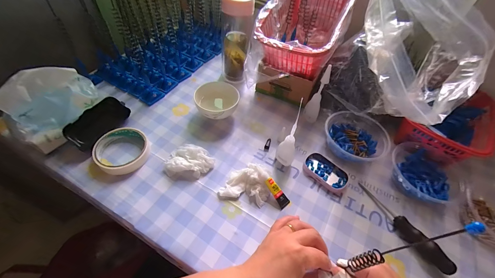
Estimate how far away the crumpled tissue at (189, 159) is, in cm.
39.2
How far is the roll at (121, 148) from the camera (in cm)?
38.9
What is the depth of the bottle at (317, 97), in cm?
44.1
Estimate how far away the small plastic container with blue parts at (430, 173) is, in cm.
39.7
